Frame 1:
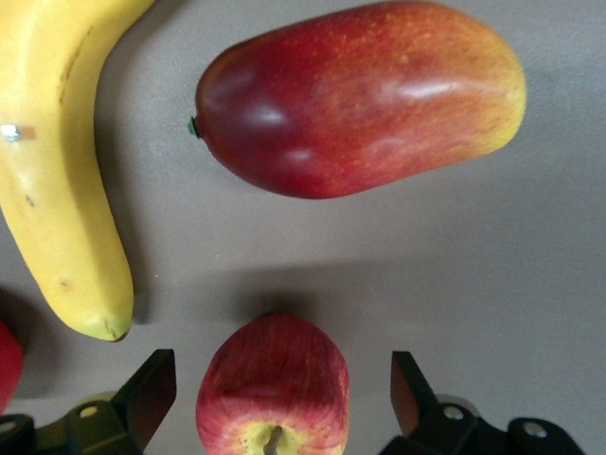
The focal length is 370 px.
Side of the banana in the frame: left.
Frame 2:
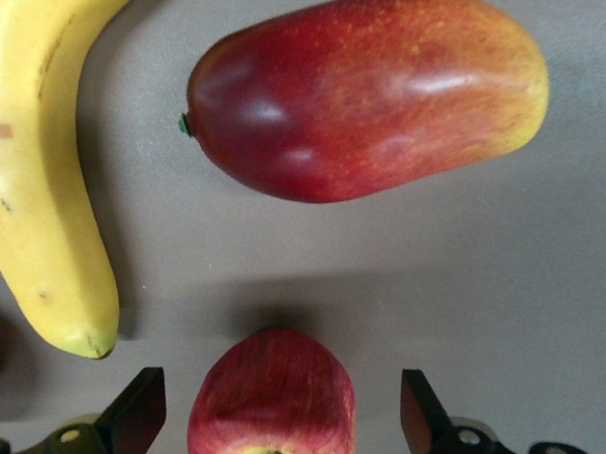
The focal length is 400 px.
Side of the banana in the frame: left.
